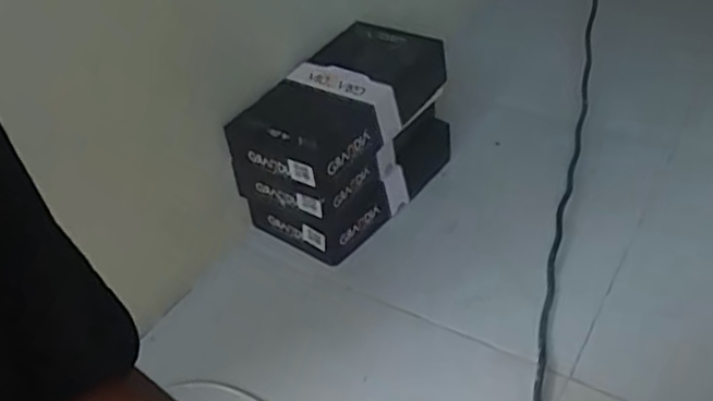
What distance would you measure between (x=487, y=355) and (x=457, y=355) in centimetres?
3.6

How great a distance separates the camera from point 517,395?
804 millimetres

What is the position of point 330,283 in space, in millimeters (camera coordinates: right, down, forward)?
(-36, 117, 993)

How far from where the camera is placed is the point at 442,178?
111.2 centimetres

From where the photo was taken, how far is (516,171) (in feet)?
3.66

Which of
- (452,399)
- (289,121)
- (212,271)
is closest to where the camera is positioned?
(452,399)

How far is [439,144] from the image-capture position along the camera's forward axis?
1.12m

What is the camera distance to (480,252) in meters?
1.02

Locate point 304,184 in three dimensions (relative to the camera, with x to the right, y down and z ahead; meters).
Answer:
(-0.065, -0.020, 0.886)

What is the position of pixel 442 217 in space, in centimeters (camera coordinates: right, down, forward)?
(12.9, 2.6, 106.8)

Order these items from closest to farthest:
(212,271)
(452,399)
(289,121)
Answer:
1. (452,399)
2. (289,121)
3. (212,271)

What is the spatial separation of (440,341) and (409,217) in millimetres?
245

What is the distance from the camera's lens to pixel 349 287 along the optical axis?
980mm

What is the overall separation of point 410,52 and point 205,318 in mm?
465

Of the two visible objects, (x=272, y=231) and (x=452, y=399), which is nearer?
(x=452, y=399)

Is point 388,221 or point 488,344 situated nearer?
point 488,344

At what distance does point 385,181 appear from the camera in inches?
40.24

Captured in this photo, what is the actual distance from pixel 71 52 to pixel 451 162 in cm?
58.3

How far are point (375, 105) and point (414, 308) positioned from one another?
0.27 meters

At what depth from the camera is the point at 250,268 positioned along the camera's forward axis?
3.363 feet

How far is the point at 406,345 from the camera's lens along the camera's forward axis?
2.897ft

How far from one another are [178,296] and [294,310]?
0.543 feet

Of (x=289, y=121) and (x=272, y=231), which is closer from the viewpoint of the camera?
(x=289, y=121)
